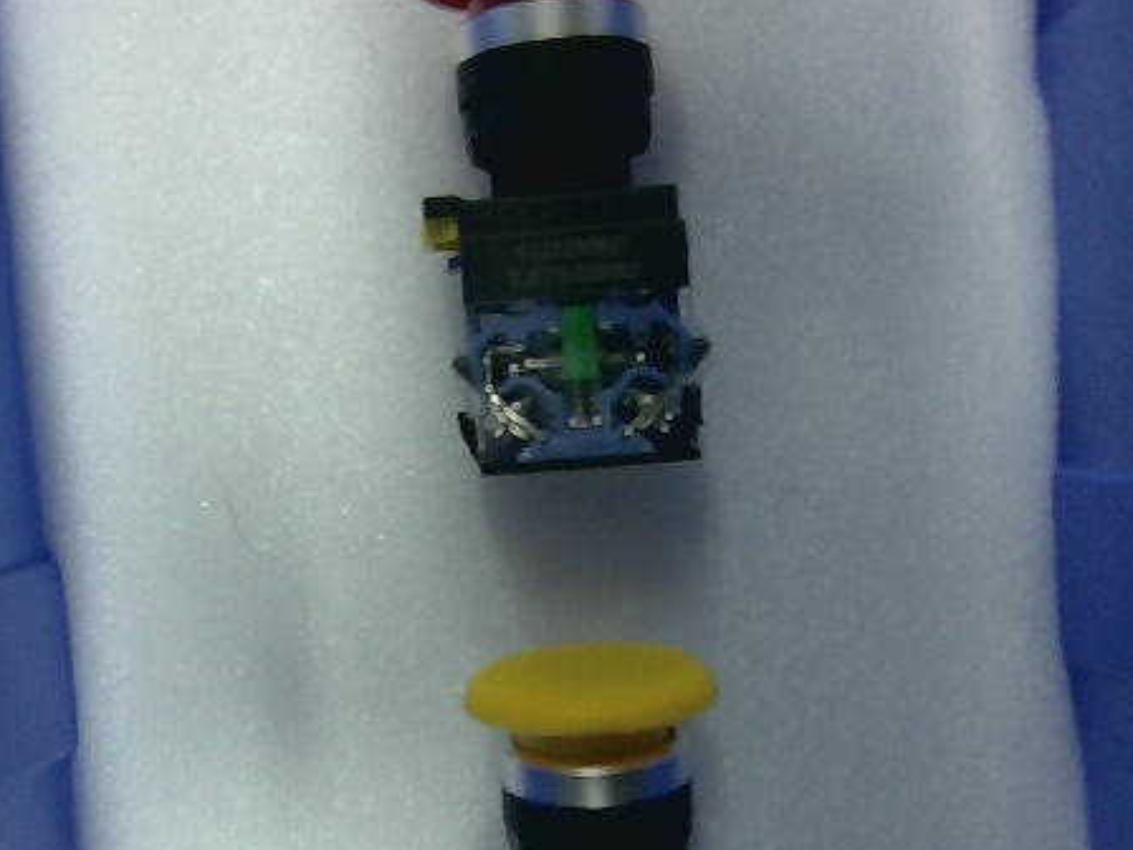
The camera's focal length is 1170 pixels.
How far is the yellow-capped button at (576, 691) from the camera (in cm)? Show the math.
Physical size ≈ 3.9 cm
Endpoints: (466, 700), (715, 681)
Size in pixels = √((715 - 466)² + (700 - 681)²) = 250 px
Depth = focal length × physical size / size in pixels = 1170 × 3.9 / 250 = 18.3 cm
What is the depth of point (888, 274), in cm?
19.6
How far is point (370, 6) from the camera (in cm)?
19.4
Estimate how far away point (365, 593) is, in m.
0.20
